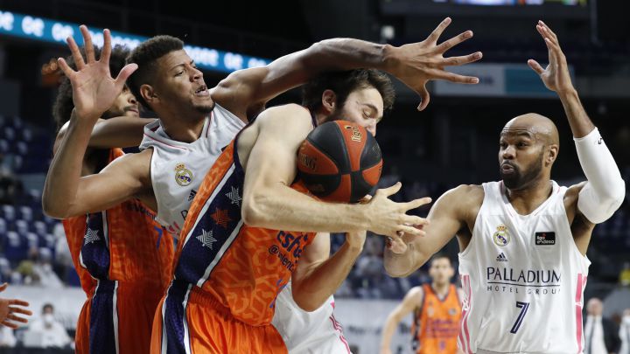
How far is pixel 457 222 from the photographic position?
14.5 feet

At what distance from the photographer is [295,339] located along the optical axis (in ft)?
13.2

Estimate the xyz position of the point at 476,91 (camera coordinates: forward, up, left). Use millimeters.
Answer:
(21578, 2321, -4370)

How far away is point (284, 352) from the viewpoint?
311 cm

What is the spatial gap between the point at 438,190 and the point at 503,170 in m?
17.0

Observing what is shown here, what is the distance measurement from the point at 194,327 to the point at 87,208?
76cm

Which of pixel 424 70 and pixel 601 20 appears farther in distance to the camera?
pixel 601 20

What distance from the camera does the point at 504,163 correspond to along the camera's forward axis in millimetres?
4281

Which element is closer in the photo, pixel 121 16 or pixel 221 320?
pixel 221 320

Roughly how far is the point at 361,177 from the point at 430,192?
721 inches

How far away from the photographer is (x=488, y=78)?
21250 millimetres

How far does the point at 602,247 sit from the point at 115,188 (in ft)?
56.6

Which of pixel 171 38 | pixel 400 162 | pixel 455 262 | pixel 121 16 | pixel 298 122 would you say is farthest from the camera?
pixel 400 162

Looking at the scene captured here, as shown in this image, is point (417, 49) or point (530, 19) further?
point (530, 19)

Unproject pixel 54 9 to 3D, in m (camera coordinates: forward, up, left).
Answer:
(16.59, 3.50, 5.42)

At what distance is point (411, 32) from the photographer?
2431 cm

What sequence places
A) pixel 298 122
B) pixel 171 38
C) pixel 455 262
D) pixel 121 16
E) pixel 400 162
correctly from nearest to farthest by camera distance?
1. pixel 298 122
2. pixel 171 38
3. pixel 455 262
4. pixel 121 16
5. pixel 400 162

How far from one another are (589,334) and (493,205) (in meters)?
7.34

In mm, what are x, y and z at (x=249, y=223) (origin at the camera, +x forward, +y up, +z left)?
(2660, -155, 218)

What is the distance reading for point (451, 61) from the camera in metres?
3.09

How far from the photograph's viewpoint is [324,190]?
9.26 feet

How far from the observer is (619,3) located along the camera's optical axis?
23.3m

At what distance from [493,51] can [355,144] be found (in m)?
19.9
